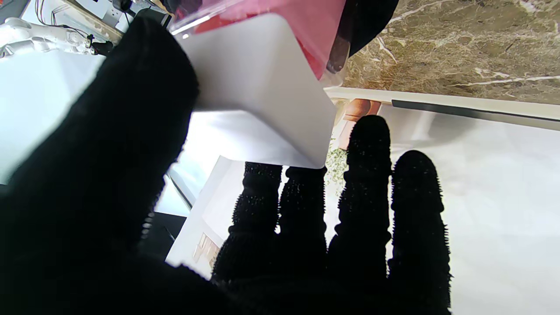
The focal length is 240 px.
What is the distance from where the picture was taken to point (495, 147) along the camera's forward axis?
462 mm

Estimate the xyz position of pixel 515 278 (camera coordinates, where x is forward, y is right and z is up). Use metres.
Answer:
(0.385, 0.381, -0.192)

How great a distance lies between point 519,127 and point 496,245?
0.226 meters

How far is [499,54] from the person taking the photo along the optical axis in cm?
31.5

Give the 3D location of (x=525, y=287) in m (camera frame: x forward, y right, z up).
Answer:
(0.373, 0.388, -0.202)

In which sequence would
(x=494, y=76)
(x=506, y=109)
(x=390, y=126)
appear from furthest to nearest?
1. (x=390, y=126)
2. (x=506, y=109)
3. (x=494, y=76)

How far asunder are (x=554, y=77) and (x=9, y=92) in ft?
13.484

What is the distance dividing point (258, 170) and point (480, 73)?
418 mm

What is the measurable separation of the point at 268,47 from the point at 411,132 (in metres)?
0.591

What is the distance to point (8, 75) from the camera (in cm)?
248.4

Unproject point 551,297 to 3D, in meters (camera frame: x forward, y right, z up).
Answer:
(0.351, 0.407, -0.207)

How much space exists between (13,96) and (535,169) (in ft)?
13.611

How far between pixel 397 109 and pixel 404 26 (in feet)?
1.007

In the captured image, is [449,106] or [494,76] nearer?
[494,76]

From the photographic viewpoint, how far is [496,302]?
389 millimetres

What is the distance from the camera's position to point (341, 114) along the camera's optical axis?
2.378 feet

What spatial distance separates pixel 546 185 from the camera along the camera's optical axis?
15.69 inches

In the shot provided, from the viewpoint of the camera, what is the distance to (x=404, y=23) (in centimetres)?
33.7

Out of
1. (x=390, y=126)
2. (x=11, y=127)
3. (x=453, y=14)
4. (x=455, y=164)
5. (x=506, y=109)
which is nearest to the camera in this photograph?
(x=453, y=14)

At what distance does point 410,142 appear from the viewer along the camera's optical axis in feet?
1.883

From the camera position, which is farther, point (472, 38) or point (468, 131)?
point (468, 131)

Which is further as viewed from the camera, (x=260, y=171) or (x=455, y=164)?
(x=455, y=164)

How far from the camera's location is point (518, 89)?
360mm
